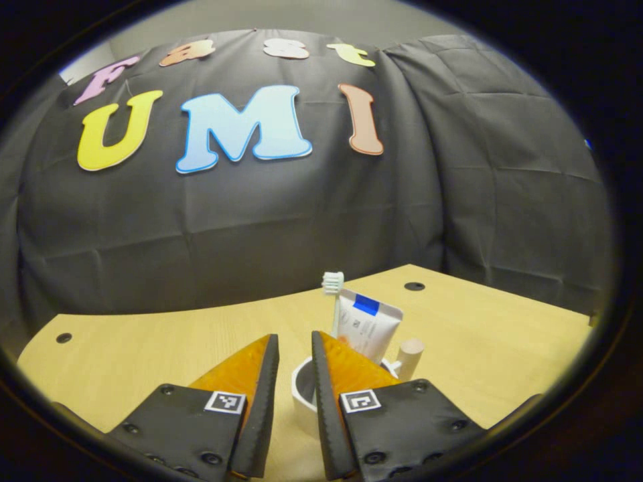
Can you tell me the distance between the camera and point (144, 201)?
44.2 cm

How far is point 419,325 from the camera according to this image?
14.01 inches

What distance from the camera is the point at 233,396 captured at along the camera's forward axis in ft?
0.179

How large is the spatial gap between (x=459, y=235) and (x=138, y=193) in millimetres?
1258

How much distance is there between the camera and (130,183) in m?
0.417

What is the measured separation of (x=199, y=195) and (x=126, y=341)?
471 mm

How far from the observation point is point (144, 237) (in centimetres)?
44.1

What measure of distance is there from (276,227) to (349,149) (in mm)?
412

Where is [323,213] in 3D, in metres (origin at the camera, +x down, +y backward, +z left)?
(-0.098, -0.674, -0.006)

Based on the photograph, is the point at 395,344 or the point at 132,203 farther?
the point at 132,203

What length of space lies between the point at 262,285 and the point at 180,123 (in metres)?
0.657

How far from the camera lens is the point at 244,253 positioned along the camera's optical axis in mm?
572

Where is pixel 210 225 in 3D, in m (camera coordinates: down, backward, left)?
(-0.051, -0.531, 0.303)

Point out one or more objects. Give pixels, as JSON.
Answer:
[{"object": "white cup", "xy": [303, 389]}]

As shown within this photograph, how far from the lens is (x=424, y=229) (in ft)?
2.887

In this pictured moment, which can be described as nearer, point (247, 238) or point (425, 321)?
point (425, 321)

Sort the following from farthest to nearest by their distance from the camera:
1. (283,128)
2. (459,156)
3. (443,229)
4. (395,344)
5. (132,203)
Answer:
(443,229), (459,156), (283,128), (132,203), (395,344)

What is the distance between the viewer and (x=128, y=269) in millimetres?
411
